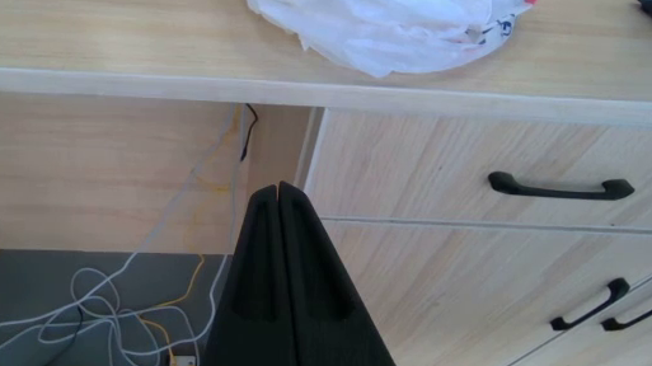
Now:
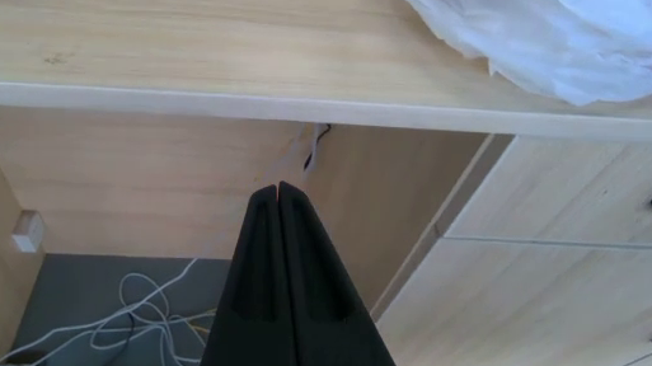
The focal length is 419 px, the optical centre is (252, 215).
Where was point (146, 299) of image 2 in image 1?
[97, 293]
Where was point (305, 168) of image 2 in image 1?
[242, 160]
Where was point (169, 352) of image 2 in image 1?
[117, 346]
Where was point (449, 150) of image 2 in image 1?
[300, 130]
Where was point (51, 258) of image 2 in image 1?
[5, 254]
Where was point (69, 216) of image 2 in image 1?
[16, 211]
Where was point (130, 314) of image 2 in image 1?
[79, 308]
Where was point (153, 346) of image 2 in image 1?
[101, 340]
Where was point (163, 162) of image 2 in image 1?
[102, 154]
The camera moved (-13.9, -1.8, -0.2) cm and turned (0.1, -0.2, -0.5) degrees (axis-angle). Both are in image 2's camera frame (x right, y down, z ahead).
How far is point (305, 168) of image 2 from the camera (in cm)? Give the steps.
Match in image 1: (242, 160)
Lens distortion: small
With the camera's turn undone = (242, 160) rotated by (-0.1, 0.2, 0.5) degrees = (244, 161)
Disparity in x = 244 - 305 = -61 px
Pixels from centre = 244 - 252 = -8 px
Depth = (focal length × move right - pixels from centre × move ahead) / disparity = (419 × (-13.9) - (-8) × (-0.2)) / (-61) = (-5824.1 - 1.6) / (-61) = -5825.7 / (-61) = 95.5 cm
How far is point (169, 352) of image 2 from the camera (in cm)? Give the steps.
Match in image 1: (117, 346)
Lens distortion: small
With the camera's turn undone = (117, 346) rotated by (-0.1, 0.2, 0.5) degrees = (117, 345)
Disparity in x = 117 - 169 = -52 px
Pixels from centre = 117 - 252 = -135 px
Depth = (focal length × move right - pixels from centre × move ahead) / disparity = (419 × (-13.9) - (-135) × (-0.2)) / (-52) = (-5824.1 - 27) / (-52) = -5851.1 / (-52) = 112.5 cm
